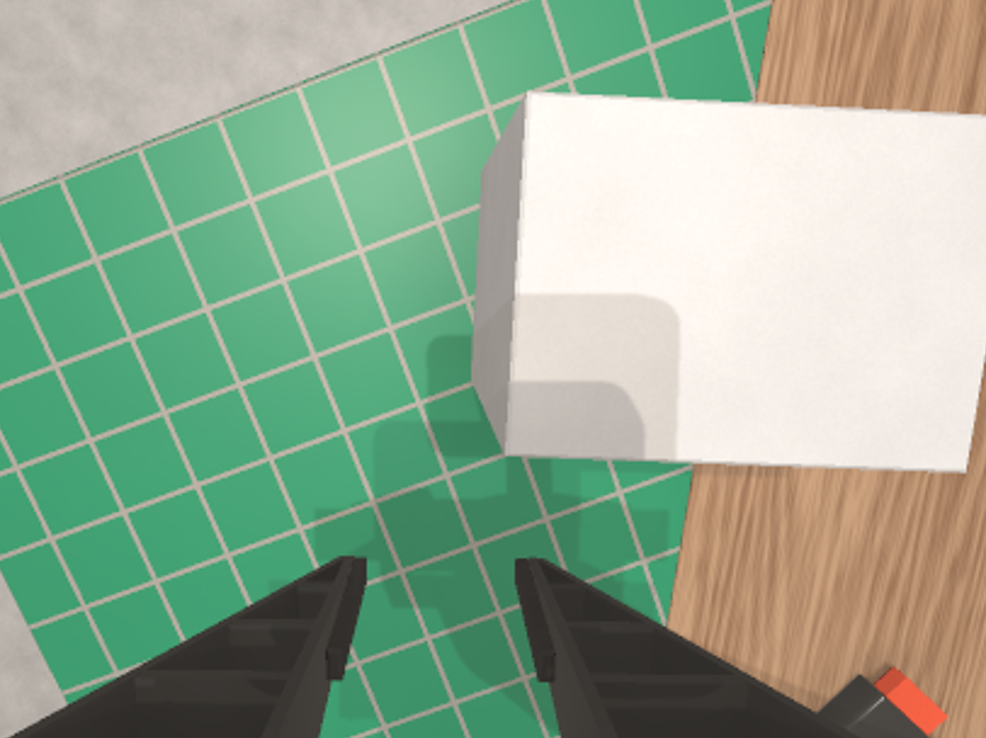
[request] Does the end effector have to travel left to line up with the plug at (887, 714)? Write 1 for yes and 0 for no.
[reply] 0
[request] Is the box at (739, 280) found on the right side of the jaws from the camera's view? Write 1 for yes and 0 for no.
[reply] 1
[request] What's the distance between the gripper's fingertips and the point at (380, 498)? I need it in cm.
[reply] about 11.0 centimeters
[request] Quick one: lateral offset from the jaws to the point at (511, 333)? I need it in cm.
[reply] 1.4 centimeters right
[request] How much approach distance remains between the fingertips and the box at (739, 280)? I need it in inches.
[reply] about 0.3 inches
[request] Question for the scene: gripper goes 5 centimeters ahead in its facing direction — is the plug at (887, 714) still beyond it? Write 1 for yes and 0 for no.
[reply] 1
